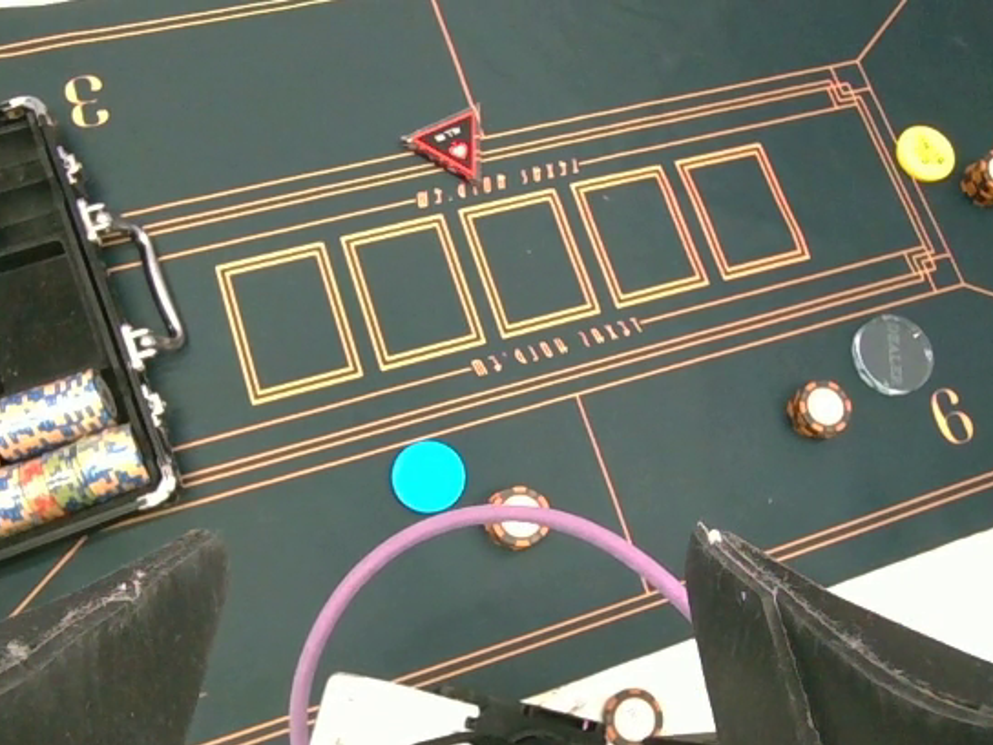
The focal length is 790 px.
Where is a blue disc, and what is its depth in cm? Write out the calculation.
Position in the image: (429, 466)
Endpoints: (391, 477), (464, 477)
Size in the image = 464 - 391 = 73 px
Physical size ~ 5.0 cm
Depth = focal length * physical size / size in the image = 790 * 5.0 / 73 = 54.1 cm
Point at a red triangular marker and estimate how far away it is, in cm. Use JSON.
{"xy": [444, 141], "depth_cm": 61.0}
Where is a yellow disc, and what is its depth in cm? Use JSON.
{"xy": [924, 150], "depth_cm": 66.7}
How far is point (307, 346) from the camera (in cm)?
56.1
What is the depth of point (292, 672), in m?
0.508
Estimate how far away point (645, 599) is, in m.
0.549
